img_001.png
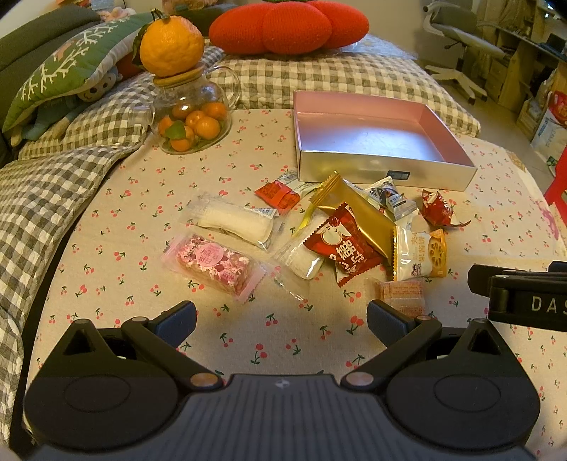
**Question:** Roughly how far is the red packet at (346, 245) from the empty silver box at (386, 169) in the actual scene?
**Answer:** ~144 mm.

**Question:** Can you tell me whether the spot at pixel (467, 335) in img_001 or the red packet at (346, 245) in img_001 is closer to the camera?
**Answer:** The spot at pixel (467, 335) in img_001.

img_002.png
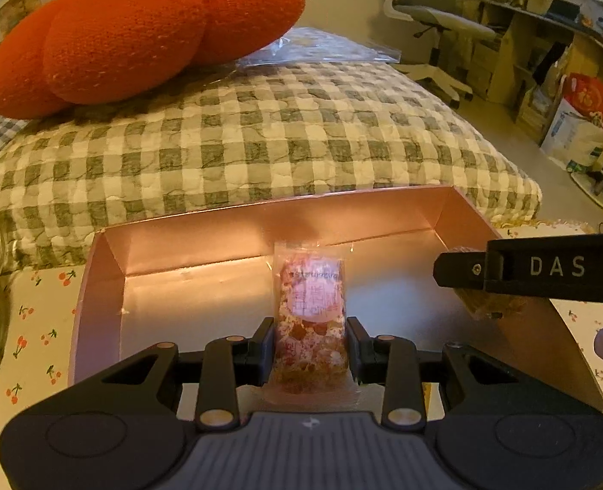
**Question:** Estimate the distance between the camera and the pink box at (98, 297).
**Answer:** ~148 mm.

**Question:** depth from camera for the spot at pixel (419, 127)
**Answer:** ~249 mm.

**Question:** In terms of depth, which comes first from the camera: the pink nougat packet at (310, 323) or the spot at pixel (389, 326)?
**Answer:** The pink nougat packet at (310, 323).

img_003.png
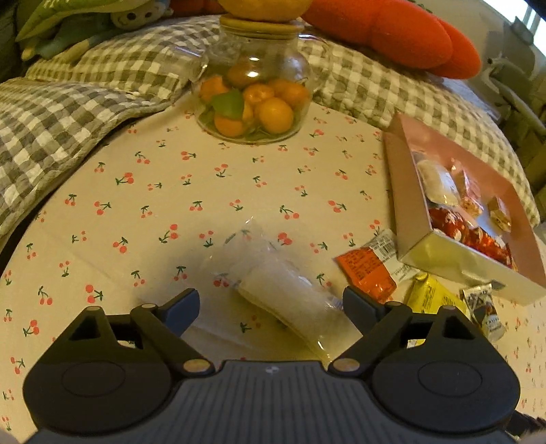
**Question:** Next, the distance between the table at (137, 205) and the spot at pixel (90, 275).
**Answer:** ~72 mm.

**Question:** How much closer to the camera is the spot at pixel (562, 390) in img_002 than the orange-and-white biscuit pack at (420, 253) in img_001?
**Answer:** 94 mm.

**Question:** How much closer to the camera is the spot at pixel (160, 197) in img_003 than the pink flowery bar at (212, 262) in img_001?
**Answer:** 34 mm.

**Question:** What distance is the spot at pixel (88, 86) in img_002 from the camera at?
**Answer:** ~174 mm.

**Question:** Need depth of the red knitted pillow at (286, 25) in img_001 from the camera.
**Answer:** ~365 mm.

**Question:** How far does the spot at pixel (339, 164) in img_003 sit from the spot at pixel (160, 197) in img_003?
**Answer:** ~183 mm.

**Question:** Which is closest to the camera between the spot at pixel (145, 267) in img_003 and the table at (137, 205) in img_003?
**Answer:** The spot at pixel (145, 267) in img_003.

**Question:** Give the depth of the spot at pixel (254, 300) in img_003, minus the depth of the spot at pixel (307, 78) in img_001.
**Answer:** -265 mm.

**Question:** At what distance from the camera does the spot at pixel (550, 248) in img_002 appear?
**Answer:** ~75 mm.

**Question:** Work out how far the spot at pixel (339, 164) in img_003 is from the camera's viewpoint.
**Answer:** ~260 mm.

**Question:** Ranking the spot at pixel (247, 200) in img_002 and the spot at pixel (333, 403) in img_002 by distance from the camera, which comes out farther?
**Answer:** The spot at pixel (247, 200) in img_002.

